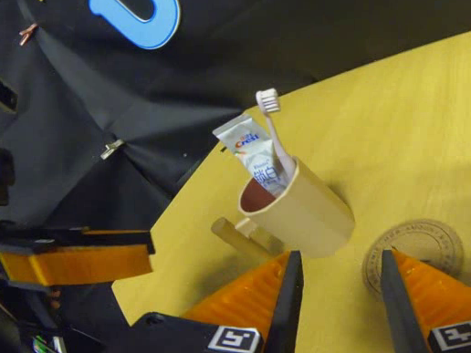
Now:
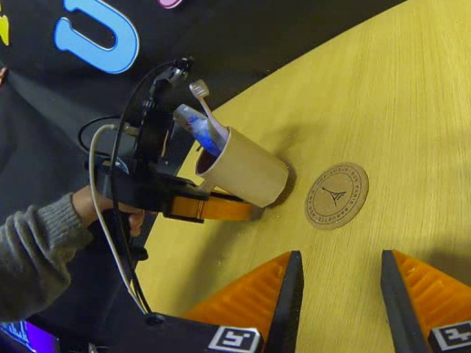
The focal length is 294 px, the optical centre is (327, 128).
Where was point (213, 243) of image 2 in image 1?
[215, 275]
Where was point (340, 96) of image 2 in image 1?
[419, 124]
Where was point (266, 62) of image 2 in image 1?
[321, 66]
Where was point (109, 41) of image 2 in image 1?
[147, 12]
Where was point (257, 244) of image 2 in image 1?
hidden
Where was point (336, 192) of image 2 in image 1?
hidden
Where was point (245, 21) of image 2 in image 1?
[309, 13]
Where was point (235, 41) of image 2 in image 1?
[292, 35]
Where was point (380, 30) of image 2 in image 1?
[470, 51]
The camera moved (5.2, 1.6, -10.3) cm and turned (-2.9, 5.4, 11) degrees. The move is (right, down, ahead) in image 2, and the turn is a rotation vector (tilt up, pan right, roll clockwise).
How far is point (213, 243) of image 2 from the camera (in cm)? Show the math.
In image 1: (215, 275)
Lens distortion: too large to triangulate
Estimated depth ≈ 42.1 cm
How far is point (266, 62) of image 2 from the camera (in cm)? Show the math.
In image 1: (321, 66)
Lens distortion: too large to triangulate
Estimated depth ≈ 69.9 cm
